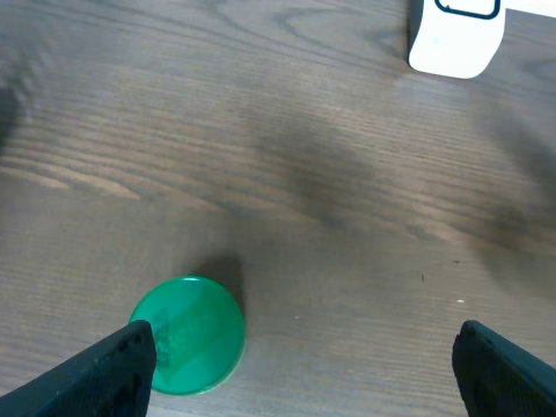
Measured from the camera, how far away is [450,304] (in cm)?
31.5

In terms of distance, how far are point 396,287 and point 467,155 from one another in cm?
16.7

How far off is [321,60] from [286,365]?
12.31 inches

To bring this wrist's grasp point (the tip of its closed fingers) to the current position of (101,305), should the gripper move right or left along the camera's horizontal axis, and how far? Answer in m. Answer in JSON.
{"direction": "left", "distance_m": 0.140}

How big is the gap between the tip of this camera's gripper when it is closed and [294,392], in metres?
0.21

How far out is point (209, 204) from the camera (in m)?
0.34

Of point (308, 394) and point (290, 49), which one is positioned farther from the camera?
point (290, 49)

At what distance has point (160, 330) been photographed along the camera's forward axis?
0.687ft

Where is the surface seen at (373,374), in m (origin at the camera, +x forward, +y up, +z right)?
(0.288, -0.130, 0.075)

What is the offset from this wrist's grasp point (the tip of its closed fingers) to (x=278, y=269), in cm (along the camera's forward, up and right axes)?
(22.1, -1.7, -0.4)

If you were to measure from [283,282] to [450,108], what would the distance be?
0.877 ft

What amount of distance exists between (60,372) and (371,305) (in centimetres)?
27.2

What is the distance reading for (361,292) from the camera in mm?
313

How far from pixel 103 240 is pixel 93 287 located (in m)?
0.04

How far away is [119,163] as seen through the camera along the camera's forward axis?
0.34 m

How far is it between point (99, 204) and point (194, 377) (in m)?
0.19

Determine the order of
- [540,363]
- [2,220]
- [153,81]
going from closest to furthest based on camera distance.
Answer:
[540,363], [2,220], [153,81]

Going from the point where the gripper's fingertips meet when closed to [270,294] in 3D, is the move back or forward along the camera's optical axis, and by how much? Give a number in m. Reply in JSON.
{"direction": "forward", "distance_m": 0.212}

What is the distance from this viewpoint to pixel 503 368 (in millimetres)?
71

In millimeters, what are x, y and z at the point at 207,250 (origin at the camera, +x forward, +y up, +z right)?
(318, -35, -58)

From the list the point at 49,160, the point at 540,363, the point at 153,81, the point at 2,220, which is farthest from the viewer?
the point at 153,81

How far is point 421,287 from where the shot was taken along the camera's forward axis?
31.9cm

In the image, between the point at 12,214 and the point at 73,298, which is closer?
the point at 73,298

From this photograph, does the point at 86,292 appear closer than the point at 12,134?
Yes

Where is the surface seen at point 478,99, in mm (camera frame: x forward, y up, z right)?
(411, 124, 228)

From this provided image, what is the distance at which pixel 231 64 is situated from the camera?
1.312ft

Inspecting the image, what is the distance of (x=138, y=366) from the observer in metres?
0.09
